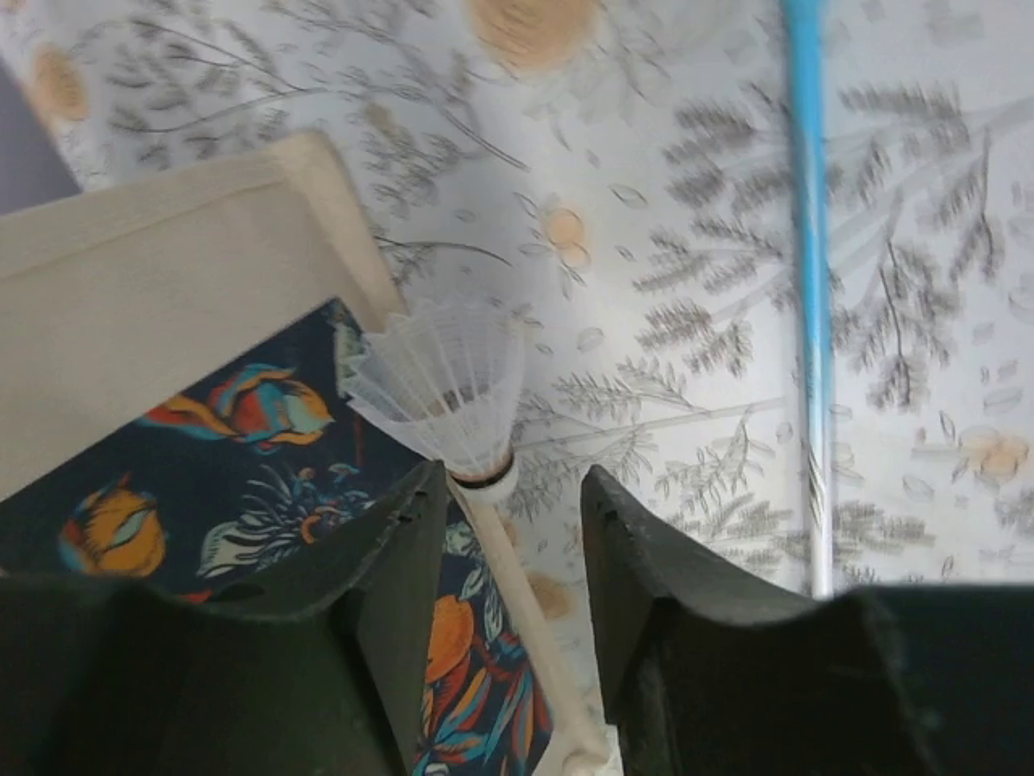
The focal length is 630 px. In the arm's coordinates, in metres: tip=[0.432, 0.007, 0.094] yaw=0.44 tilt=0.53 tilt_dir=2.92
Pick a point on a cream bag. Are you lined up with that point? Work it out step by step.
Cream bag: pixel (138, 286)
Where the gripper would land: (616, 338)
Gap right in the picture: about -0.114 m
Gap up in the picture: about 0.028 m
Picture right, in the arm's axes = (cos(yaw), sin(yaw)) = (cos(0.44), sin(0.44)) = (0.905, 0.426)
Picture up, in the arm's axes = (-sin(yaw), cos(yaw)) = (-0.426, 0.905)
Move = gap right * picture right + gap up * picture up = -0.114 * (0.905, 0.426) + 0.028 * (-0.426, 0.905) = (-0.115, -0.023) m
New position = tip + move = (0.432, 0.007) + (-0.115, -0.023) = (0.317, -0.016) m
Length of the move = sqrt((-0.115)^2 + (-0.023)^2) = 0.117 m
Lined up (within 0.02 m)? 0.117 >= 0.02, so no
